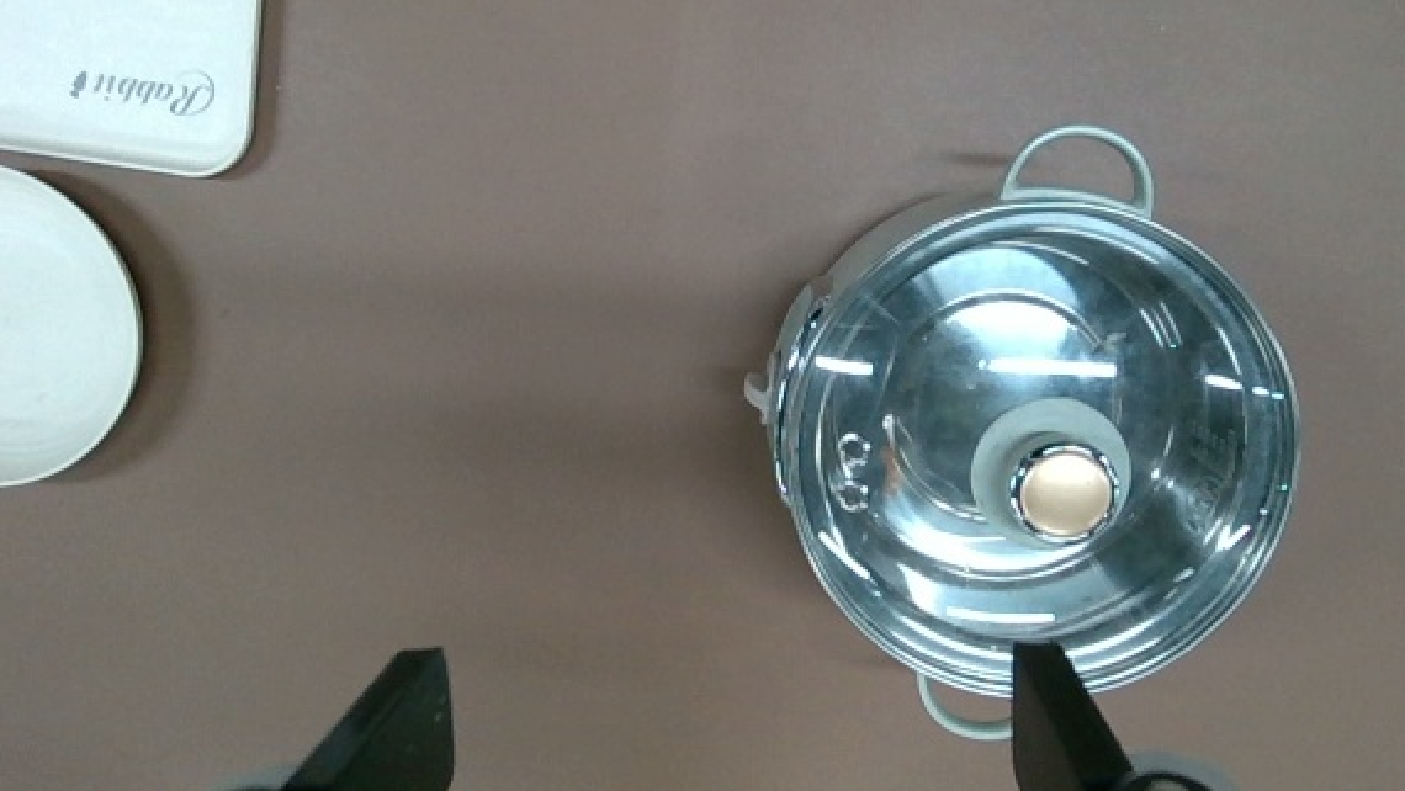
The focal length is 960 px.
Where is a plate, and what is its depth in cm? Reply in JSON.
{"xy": [67, 299], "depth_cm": 58.4}
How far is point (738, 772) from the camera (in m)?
0.615
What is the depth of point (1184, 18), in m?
0.547
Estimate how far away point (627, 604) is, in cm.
60.3
